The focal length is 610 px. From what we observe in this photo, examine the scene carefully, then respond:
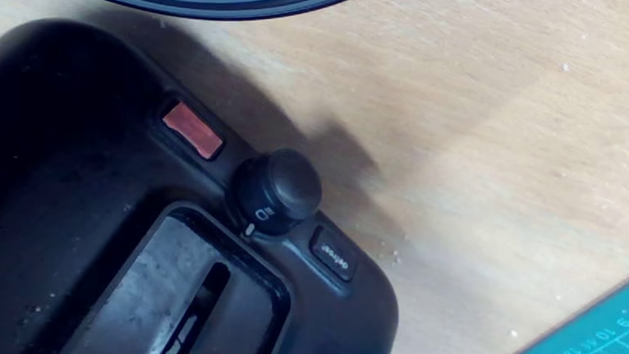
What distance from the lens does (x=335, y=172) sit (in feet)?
1.073

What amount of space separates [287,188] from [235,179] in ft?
0.081

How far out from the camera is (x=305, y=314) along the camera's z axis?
0.872 ft

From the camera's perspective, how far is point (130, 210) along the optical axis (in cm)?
23.6

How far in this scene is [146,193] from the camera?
0.795 feet

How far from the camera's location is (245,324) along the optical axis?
0.809 feet

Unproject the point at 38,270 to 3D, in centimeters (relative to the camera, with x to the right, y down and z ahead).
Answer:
(-9.0, 3.1, 21.0)

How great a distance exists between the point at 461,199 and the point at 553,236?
0.164ft

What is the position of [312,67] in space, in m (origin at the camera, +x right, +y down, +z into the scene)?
(-0.001, -0.051, 0.289)

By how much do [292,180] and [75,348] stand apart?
0.341 feet

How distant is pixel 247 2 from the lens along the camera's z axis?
0.250m

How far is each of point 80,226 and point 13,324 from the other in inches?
1.55

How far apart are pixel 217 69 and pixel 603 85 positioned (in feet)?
0.582

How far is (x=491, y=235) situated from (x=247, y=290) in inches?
5.45

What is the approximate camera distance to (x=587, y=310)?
33.0cm

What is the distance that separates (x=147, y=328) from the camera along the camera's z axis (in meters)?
0.221

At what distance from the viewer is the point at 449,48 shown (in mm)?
258

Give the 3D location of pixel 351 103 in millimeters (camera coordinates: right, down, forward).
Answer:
(18, -35, 295)

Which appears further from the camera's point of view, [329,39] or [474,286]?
[474,286]

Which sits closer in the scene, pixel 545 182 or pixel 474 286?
pixel 545 182

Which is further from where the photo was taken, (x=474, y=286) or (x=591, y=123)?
(x=474, y=286)
